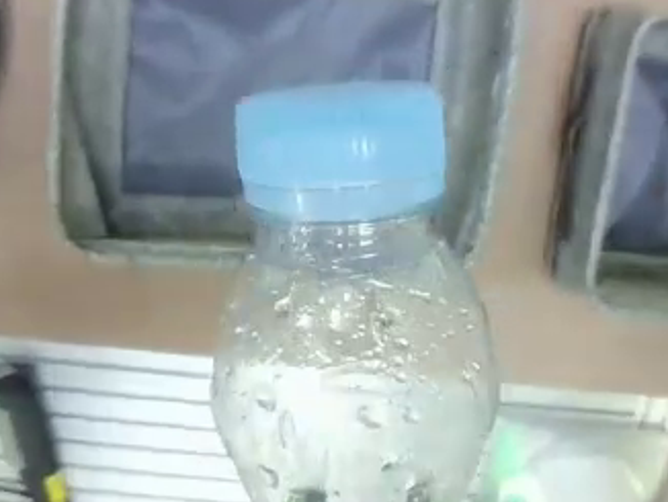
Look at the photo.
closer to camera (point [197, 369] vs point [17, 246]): point [17, 246]
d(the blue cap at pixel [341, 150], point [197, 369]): 26.0 inches
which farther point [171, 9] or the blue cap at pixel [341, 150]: point [171, 9]
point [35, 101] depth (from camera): 19.9 inches
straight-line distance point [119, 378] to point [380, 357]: 26.7 inches
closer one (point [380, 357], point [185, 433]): point [380, 357]
